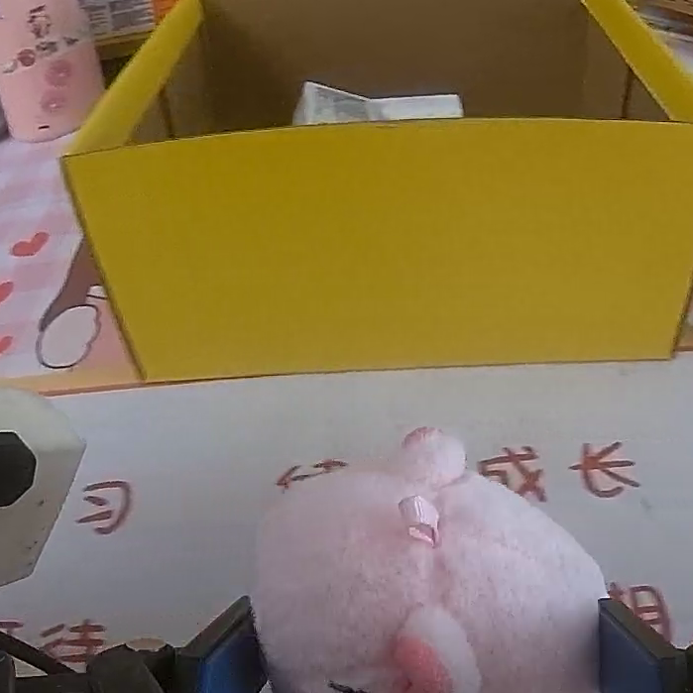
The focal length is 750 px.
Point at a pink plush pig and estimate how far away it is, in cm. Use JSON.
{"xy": [426, 599], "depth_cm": 10.9}
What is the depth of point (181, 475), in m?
0.29
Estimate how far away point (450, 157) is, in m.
0.24
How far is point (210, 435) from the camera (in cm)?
30.0
